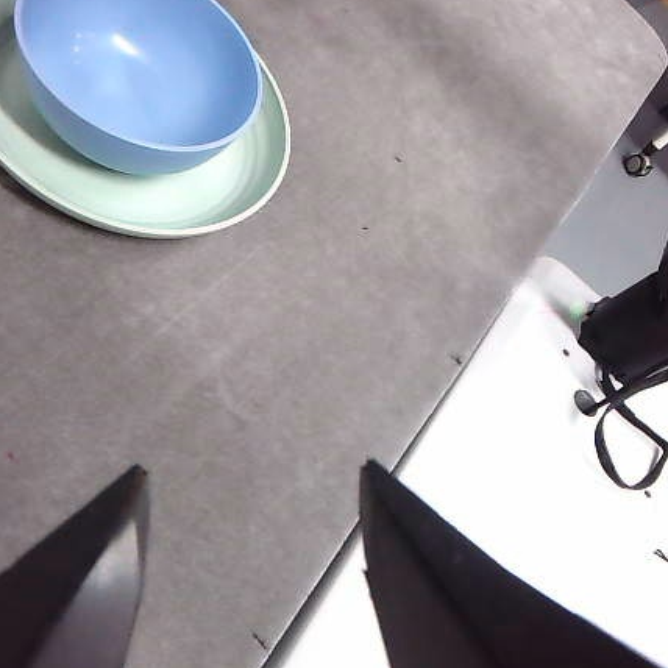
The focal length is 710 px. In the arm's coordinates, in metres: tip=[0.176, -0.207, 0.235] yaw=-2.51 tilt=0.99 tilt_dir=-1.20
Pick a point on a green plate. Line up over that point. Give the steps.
Green plate: pixel (208, 197)
Where the gripper would land: (70, 658)
Offset right in the picture ≈ 0.045 m
Offset up in the picture ≈ 0.255 m
Picture right, in the arm's axes = (cos(yaw), sin(yaw)) = (cos(-2.51), sin(-2.51)) = (-0.807, -0.590)
Picture up, in the arm's axes = (-sin(yaw), cos(yaw)) = (0.590, -0.807)
Move = offset right · picture right + offset up · picture up = 0.045 · (-0.807, -0.590) + 0.255 · (0.590, -0.807) = (0.114, -0.232) m
Target = tip + move = (0.176, -0.207) + (0.114, -0.232) = (0.290, -0.439) m
Distance to move = √(0.114² + (-0.232)²) = 0.258 m
Lined up before the move (within 0.02 m)? 0.258 ≥ 0.02, so no
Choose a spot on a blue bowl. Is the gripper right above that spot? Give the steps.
Blue bowl: pixel (142, 72)
Where the gripper would land: (70, 658)
Offset right in the picture ≈ -0.005 m (measured in the arm's xy plane; from this camera angle, the point appears right of the landing spot)
Offset up in the picture ≈ 0.334 m
Picture right, in the arm's axes = (cos(yaw), sin(yaw)) = (cos(-2.51), sin(-2.51)) = (-0.807, -0.590)
Picture up, in the arm's axes = (-sin(yaw), cos(yaw)) = (0.590, -0.807)
Move = offset right · picture right + offset up · picture up = -0.005 · (-0.807, -0.590) + 0.334 · (0.590, -0.807) = (0.201, -0.267) m
Target = tip + move = (0.176, -0.207) + (0.201, -0.267) = (0.377, -0.474) m
Distance to move = √(0.201² + (-0.267)²) = 0.334 m
Lined up (within 0.02 m)? 0.334 ≥ 0.02, so no
